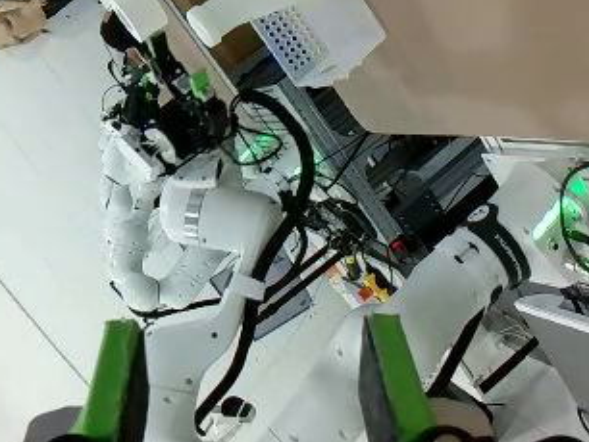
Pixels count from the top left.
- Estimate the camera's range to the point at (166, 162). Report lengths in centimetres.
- 95.3 cm
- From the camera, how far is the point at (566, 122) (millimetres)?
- 609 mm
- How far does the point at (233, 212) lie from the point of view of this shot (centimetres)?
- 96.3 cm
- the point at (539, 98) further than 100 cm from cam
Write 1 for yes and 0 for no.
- 0
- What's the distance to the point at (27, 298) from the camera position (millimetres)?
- 4861 mm
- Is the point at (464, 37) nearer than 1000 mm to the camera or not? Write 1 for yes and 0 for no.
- 1
